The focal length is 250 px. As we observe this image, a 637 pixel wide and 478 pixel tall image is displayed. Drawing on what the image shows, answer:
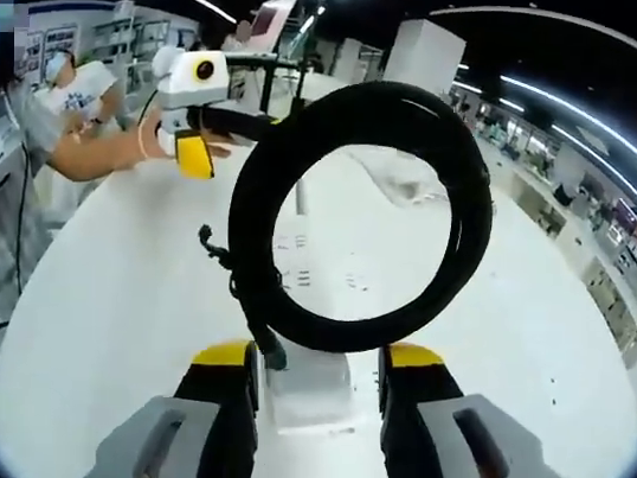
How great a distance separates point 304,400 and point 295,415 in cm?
1.4

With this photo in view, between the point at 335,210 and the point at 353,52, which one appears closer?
the point at 335,210

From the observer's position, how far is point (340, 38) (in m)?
4.001

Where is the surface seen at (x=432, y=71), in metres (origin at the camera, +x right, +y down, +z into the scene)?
(2.004, -2.918, 3.337)

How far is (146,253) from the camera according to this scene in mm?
211

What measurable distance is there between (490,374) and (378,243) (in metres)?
0.214

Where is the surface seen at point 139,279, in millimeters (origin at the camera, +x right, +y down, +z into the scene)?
(-166, 38, 187)

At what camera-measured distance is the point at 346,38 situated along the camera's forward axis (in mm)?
3981

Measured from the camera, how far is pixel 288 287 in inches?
7.98

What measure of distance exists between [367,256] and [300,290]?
0.382 ft

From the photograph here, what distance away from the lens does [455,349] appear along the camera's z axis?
8.28 inches

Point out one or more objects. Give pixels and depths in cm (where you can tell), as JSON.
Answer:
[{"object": "coil", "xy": [256, 248], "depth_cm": 8.2}, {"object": "strip", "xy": [321, 266], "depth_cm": 22.7}, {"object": "stand", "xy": [268, 84], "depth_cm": 82.4}, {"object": "person", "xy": [46, 133]}, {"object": "charger", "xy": [307, 384], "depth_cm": 14.6}]

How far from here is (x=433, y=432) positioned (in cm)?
4.5

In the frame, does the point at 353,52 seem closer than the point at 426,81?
No

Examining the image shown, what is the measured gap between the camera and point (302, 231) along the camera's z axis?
0.845 ft

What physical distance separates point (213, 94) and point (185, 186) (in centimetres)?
13.7

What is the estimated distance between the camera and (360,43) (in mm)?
4006
